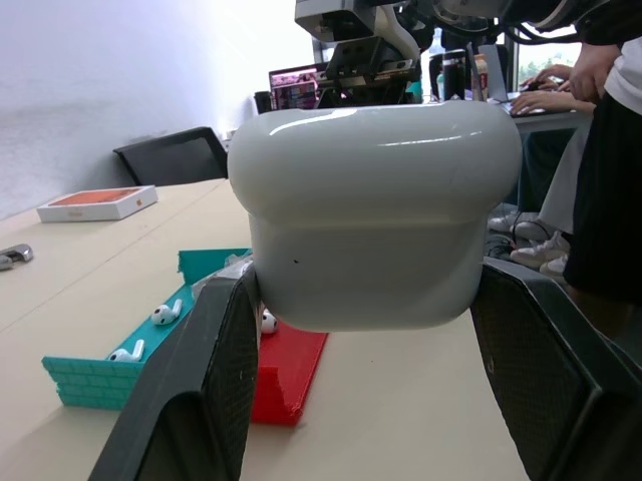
- Between point (117, 203) and point (237, 278), what's the distance, in meters? No need to be exact.
- 0.67 m
- Between point (30, 160) and point (352, 215), what's the distance, in meters? No need to be exact.
- 1.05 m
- Between point (328, 358) and point (333, 381), what's the distance, in meters? No need to be exact.
- 0.02 m
- From the camera, how far is point (333, 381), in meters? No need to be exact.
- 0.23 m
- Less than 0.06 m from the camera: is that where point (237, 278) is? Write 1 for yes and 0 for no.
- 0
- please estimate depth for point (301, 253)
In meters, please. No need to be exact.
- 0.08 m
